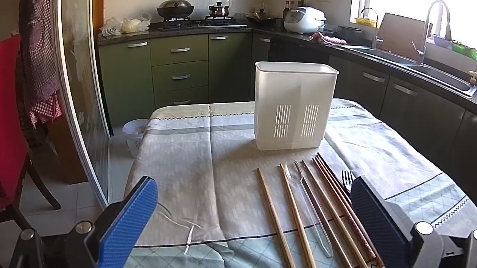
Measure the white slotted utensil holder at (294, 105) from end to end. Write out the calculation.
Real size ~ 16.7 cm
Endpoints: (295, 149), (296, 62)
Apparent size = sqrt((296 - 295)**2 + (149 - 62)**2) = 87 px
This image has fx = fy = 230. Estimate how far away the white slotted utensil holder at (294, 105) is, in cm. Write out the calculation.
Distance from the camera = focal length * real size / apparent size = 230 * 16.7 / 87 = 44.1 cm
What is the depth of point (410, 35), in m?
1.197
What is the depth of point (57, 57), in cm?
58.8
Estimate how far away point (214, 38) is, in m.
1.782
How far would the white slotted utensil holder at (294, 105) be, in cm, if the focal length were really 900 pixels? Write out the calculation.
Distance from the camera = focal length * real size / apparent size = 900 * 16.7 / 87 = 172.8 cm
